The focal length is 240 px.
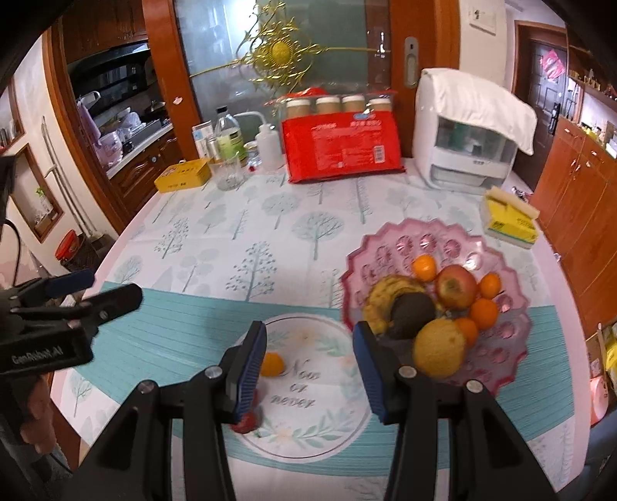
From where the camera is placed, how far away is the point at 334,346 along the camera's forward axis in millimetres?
299

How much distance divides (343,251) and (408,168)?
1.190 feet

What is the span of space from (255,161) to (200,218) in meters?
0.25

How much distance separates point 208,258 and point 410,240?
35.9 centimetres

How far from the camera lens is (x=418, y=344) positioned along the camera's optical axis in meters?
0.22

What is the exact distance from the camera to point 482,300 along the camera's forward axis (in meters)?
0.26

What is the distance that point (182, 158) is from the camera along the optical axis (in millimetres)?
1588

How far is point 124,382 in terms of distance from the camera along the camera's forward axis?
265 mm

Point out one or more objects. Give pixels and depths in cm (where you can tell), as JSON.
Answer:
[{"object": "red apple", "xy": [455, 287], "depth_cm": 27.3}, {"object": "banana", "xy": [380, 291], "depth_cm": 27.4}, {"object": "pink scalloped fruit bowl", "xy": [389, 246], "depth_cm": 33.4}, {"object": "white appliance", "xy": [468, 135], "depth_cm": 37.6}, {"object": "glass", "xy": [229, 175]}, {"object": "yellow tissue pack", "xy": [509, 219], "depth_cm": 34.9}]

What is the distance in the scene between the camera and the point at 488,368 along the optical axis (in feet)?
0.67

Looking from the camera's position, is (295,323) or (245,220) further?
(245,220)

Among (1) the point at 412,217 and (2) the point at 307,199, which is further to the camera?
(2) the point at 307,199

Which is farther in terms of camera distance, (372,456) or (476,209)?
(476,209)

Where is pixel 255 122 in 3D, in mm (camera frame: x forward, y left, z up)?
(565, 153, 402)

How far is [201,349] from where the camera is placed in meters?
0.31

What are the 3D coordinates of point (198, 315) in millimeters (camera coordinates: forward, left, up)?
(343, 178, -80)

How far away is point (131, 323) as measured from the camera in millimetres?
339

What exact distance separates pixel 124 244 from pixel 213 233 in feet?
0.96
